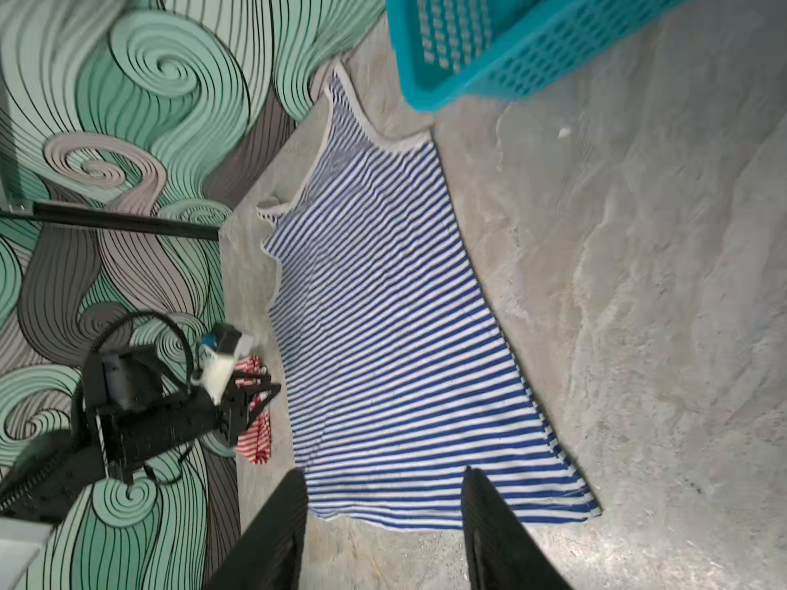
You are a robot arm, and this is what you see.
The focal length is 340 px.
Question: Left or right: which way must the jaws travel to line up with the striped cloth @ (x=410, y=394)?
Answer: Right

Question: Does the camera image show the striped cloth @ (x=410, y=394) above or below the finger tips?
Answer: Above

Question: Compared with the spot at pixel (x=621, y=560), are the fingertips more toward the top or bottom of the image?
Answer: Top

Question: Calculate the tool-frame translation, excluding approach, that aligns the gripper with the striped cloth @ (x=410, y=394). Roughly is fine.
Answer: Right: 0.04 meters, down: 0.17 meters

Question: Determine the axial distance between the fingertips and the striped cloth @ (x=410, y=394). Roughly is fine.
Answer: 0.22 meters

